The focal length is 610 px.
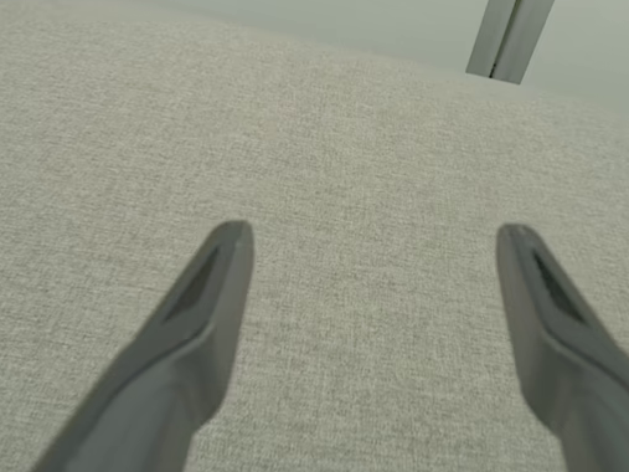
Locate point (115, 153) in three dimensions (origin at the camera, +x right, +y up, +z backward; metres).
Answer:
(-0.095, 0.040, -0.295)

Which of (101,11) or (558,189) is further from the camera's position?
(101,11)

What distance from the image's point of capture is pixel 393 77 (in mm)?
419

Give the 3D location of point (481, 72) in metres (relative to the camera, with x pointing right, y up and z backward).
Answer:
(0.218, 0.213, -0.762)

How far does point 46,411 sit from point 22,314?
4.1cm

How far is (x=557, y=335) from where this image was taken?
0.257ft

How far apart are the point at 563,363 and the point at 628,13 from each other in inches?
30.10

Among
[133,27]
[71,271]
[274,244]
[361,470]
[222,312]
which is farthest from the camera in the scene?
[133,27]

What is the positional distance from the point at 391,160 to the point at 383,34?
18.81 inches

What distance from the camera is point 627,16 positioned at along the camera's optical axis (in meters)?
0.69

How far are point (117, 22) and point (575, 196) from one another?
32.1 centimetres

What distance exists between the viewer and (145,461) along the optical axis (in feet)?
0.23

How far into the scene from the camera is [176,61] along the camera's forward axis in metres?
0.38

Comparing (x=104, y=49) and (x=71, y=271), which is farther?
(x=104, y=49)

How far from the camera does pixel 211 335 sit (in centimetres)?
8.3

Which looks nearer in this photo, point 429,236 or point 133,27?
point 429,236

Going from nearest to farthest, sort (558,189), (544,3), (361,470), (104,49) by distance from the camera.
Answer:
(361,470) → (558,189) → (104,49) → (544,3)

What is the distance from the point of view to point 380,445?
0.20 metres

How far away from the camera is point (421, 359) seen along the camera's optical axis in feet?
0.75

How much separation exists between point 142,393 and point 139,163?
0.763 ft

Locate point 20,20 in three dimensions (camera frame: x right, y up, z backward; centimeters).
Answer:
(-19.5, 14.3, -40.2)

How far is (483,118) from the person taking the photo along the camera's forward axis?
387mm

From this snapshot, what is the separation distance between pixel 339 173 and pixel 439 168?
5.9 cm
